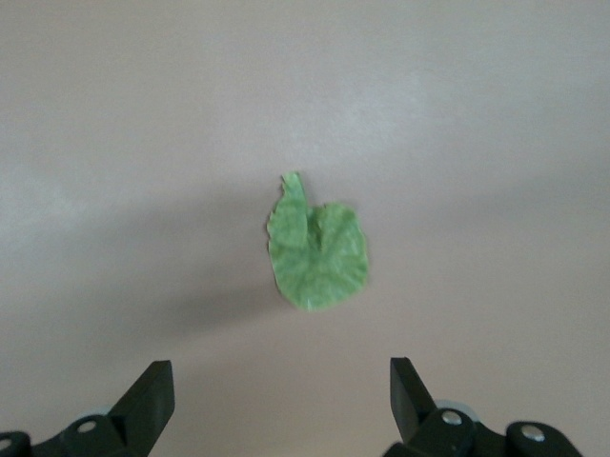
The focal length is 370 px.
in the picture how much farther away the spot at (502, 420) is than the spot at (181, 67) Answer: about 3.5 in
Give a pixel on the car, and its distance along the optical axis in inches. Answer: not in frame
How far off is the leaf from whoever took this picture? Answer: about 15.9 in
